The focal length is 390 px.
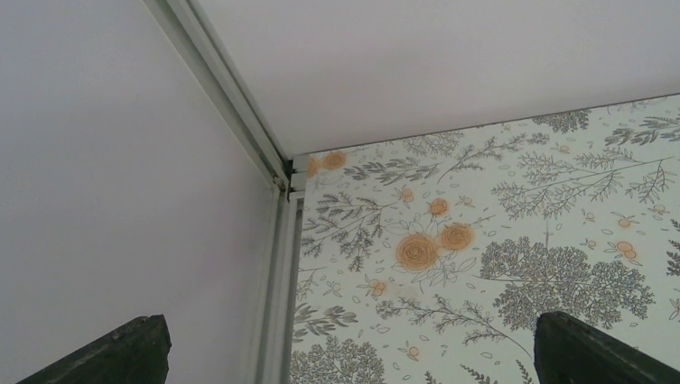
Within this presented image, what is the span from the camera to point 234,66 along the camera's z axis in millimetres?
409

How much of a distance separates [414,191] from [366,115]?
109mm

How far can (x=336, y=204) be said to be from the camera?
0.437 meters

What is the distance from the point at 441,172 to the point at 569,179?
12.4 cm

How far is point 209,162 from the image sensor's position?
0.391 metres

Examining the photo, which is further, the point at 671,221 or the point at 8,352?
the point at 671,221

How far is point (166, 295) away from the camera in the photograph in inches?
12.04

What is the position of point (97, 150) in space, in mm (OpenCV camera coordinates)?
(-162, -27, 260)

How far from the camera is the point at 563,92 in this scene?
42.1cm

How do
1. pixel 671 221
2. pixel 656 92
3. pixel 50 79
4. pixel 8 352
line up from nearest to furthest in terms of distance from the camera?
pixel 8 352 → pixel 50 79 → pixel 671 221 → pixel 656 92

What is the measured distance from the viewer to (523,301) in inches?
12.86

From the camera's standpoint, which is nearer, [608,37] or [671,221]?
[671,221]

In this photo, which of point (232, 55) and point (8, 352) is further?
point (232, 55)

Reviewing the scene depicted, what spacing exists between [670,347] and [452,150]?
0.252m

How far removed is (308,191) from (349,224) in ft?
0.238

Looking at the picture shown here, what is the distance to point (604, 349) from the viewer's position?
0.234ft

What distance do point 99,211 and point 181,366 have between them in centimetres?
14.1

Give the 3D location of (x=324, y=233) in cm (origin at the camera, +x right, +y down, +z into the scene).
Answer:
(-1.6, 4.4, 41.9)

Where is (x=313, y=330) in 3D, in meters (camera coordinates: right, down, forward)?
(-0.024, 0.128, 0.360)

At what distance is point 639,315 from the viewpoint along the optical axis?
11.74 inches

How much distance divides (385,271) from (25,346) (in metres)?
0.270

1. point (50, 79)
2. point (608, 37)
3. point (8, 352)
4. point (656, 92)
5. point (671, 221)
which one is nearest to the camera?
point (8, 352)

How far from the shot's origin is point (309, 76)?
419 millimetres
